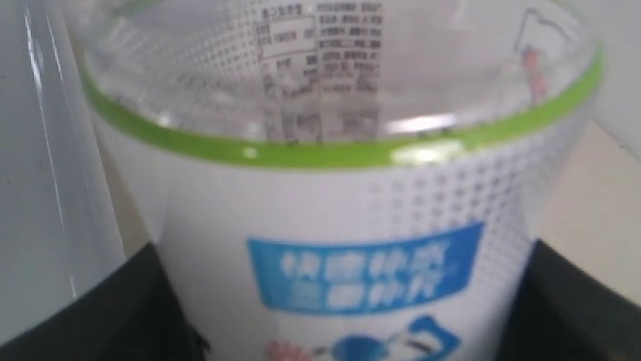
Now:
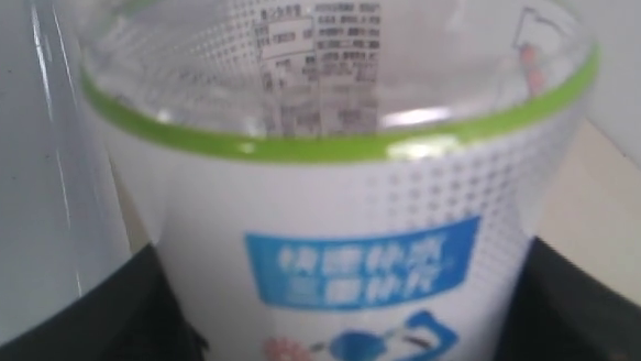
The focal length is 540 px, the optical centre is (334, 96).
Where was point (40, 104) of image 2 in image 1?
[33, 110]
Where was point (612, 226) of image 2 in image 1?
[613, 222]
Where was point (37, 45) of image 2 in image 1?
[30, 51]
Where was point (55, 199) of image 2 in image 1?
[49, 206]
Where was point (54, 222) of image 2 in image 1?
[48, 229]
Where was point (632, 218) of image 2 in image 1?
[633, 214]
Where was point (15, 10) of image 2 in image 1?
[8, 16]
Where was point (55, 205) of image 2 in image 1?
[49, 212]
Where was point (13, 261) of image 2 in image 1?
[7, 269]
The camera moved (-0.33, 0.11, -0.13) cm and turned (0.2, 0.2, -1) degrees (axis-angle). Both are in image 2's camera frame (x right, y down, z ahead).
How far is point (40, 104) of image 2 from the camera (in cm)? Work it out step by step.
Match in image 1: (33, 110)
Lens distortion: small
Without the rotation = (33, 110) rotated by (-0.2, -0.2, 1) degrees = (30, 107)
Shift in x = 30 - 40 = -10 px
Pixels from centre = 30 - 334 = -304 px
Depth = (focal length × move right - pixels from centre × move ahead) / shift = (540 × (-0.33) - (-304) × (-0.13)) / (-10) = (-178.2 - 39.52) / (-10) = -217.72 / (-10) = 21.8 cm
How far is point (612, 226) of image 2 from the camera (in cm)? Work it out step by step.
Match in image 1: (613, 222)
Lens distortion: small
Without the rotation = (613, 222) rotated by (-0.2, -0.2, 1) degrees = (609, 229)
Shift in x = 609 - 612 = -3 px, too small to triangulate
Estimated depth ≈ 30.7 cm
